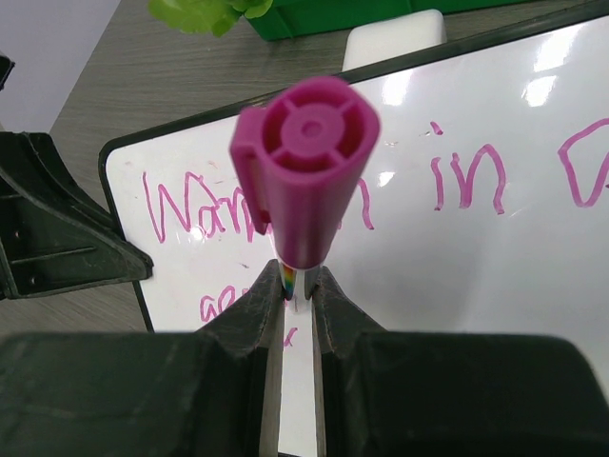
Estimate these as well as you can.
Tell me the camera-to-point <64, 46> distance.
Around 0.614 m
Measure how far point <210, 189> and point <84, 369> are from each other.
Around 0.170 m
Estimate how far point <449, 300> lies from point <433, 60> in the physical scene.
Around 0.097 m
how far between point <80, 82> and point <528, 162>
Around 0.661 m
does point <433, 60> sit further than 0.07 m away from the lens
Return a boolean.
True
